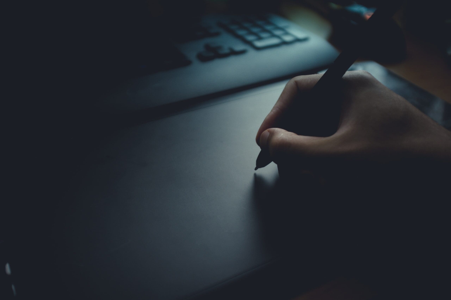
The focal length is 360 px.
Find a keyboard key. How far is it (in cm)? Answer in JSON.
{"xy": [267, 42], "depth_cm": 45.7}
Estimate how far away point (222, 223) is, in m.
0.260
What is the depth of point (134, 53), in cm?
41.5
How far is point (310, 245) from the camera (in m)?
0.249
